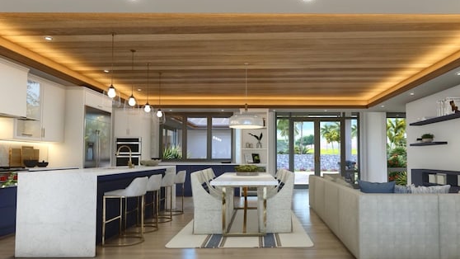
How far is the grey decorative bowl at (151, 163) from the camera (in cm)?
549.6
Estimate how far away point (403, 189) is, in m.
3.287
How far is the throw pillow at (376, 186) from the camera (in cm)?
325.8
